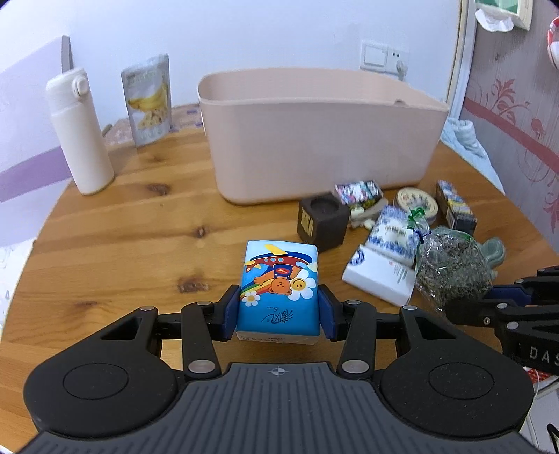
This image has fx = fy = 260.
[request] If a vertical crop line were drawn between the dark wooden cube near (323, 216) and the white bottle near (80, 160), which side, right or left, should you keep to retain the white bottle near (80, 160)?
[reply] left
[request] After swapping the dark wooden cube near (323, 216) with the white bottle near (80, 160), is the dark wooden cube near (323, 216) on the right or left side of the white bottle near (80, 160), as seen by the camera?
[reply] left
